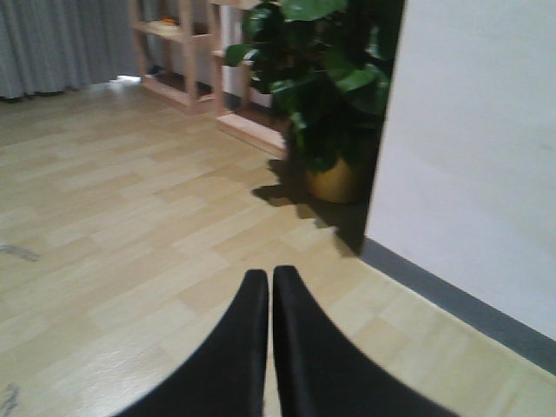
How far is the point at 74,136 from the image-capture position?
2524mm

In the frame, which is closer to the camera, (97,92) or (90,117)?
(90,117)

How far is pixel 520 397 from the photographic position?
1.164m

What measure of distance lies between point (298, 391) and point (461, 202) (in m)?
1.330

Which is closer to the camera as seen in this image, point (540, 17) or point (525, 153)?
point (540, 17)

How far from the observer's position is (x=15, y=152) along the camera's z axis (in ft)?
7.551

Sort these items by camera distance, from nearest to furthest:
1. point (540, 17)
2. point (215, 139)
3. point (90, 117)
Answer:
point (540, 17), point (215, 139), point (90, 117)

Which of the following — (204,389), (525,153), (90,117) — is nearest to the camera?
(204,389)

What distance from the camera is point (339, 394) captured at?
63 millimetres

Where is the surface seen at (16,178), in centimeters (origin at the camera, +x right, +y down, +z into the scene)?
(-119.7, -5.7, 206.3)

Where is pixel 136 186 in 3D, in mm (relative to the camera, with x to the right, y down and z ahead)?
(-524, -16, 1715)

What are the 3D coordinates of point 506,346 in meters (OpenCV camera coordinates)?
(0.715, 0.468, 1.308)

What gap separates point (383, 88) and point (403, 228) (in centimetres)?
47.7

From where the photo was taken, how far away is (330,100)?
5.257ft

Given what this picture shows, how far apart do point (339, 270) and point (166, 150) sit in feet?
3.535

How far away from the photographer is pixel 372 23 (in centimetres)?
149.2

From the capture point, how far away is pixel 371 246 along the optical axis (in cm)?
128.8

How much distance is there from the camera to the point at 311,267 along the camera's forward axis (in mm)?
1310

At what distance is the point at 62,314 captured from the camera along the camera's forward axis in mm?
1336

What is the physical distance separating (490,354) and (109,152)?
199.6 centimetres

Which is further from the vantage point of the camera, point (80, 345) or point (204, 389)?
point (80, 345)

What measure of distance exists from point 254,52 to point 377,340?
47.15 inches

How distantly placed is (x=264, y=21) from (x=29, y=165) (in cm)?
138.4
